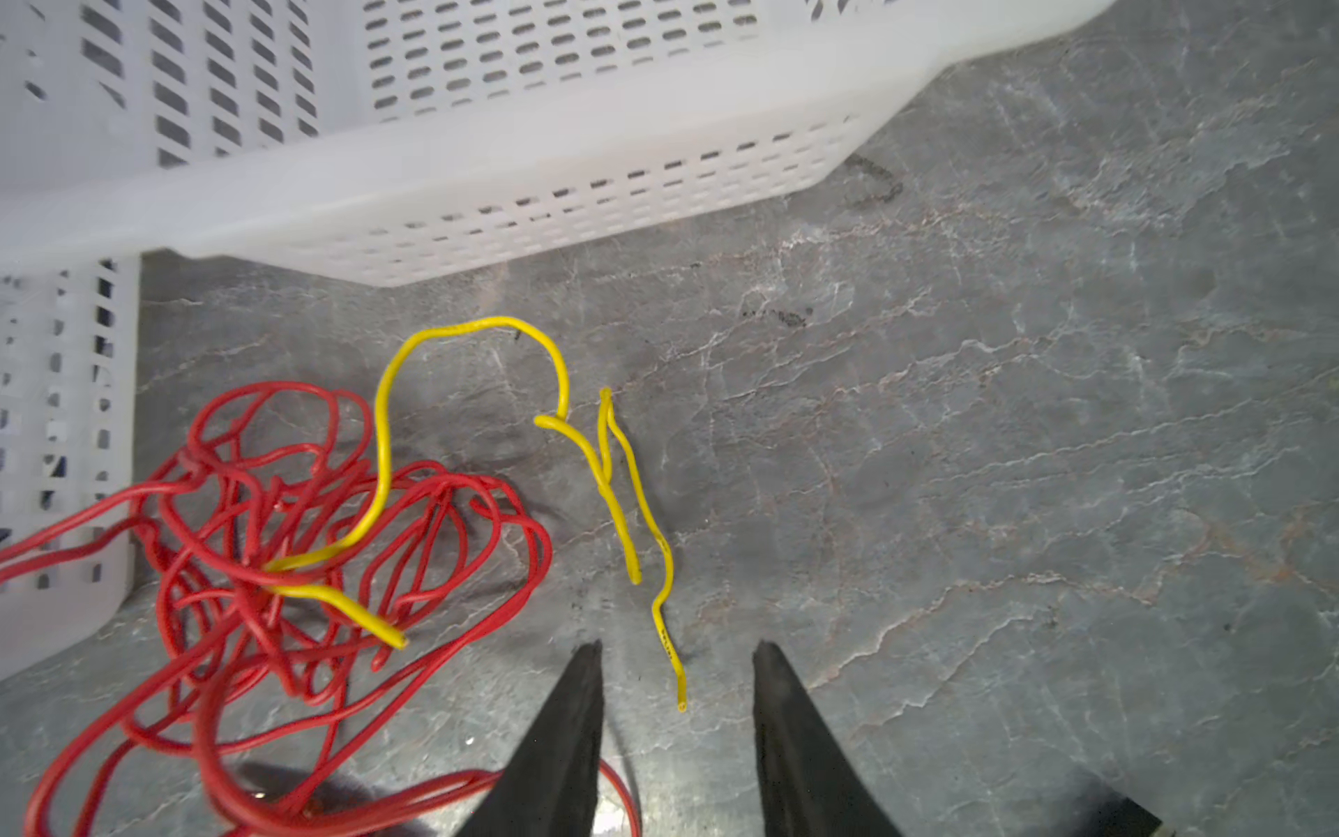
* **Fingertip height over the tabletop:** 7.6 cm
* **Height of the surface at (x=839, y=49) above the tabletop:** 10.4 cm
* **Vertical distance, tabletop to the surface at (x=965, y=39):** 10.4 cm
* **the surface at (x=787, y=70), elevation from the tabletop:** 10.4 cm
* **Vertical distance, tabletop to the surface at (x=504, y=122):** 10.4 cm
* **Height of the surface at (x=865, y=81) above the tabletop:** 10.3 cm
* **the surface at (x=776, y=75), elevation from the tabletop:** 10.4 cm
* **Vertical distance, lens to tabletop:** 17.8 cm
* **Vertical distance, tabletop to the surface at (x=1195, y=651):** 0.0 cm
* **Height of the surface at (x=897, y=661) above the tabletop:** 0.0 cm
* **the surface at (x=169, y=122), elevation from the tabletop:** 6.3 cm
